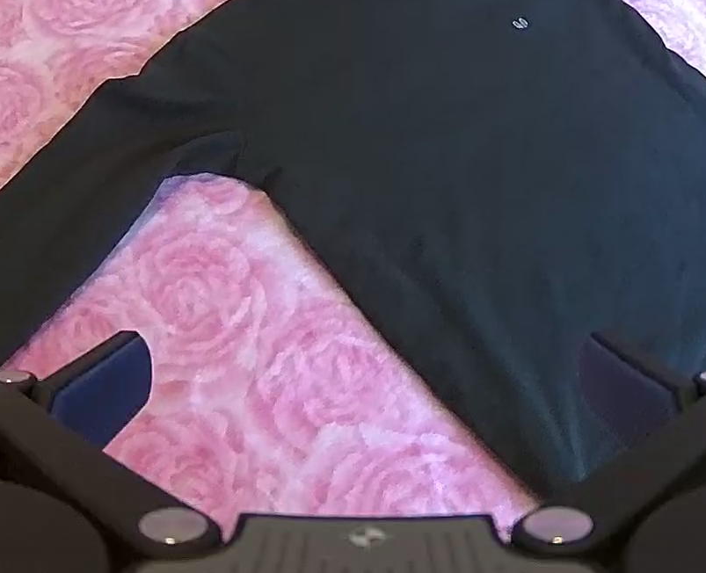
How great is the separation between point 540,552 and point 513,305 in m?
0.435

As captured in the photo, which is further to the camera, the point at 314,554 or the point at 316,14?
the point at 316,14

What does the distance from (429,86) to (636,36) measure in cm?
26.4

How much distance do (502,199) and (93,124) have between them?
1.179ft

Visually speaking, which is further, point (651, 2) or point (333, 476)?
point (651, 2)

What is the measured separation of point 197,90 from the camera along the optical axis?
1.836ft

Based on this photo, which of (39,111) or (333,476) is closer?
(333,476)

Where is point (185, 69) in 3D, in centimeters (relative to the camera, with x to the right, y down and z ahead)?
(-15.7, -19.8, 57.6)

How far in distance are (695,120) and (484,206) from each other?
0.890 feet

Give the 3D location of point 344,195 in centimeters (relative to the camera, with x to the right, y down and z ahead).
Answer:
(-0.7, -7.2, 52.5)

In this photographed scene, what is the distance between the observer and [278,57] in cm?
58.9

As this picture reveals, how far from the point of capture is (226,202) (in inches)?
20.60

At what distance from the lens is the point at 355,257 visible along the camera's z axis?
0.500 metres

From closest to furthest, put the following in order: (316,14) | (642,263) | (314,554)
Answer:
(314,554) → (642,263) → (316,14)

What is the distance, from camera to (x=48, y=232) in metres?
0.493

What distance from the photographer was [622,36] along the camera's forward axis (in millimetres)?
643

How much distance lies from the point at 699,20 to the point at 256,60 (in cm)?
53.6

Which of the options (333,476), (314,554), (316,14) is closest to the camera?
(314,554)

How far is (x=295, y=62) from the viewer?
0.587 meters

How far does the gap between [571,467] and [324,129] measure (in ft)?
1.106

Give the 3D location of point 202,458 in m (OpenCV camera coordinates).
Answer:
(-0.100, 0.117, 0.428)

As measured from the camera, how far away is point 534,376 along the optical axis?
460 millimetres

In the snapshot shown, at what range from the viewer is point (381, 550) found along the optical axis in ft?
0.210
